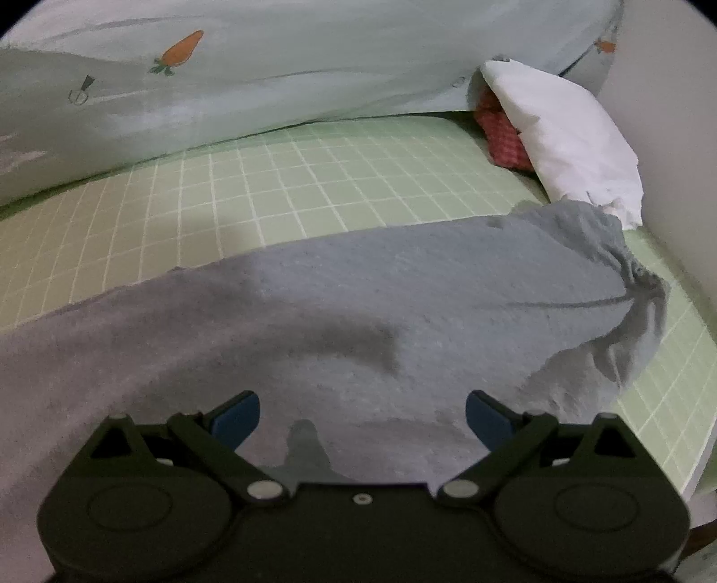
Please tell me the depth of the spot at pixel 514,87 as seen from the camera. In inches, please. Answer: 15.9
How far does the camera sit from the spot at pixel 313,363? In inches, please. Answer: 8.0
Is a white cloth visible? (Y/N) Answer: Y.
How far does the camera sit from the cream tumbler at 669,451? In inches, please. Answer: Cream tumbler not visible.
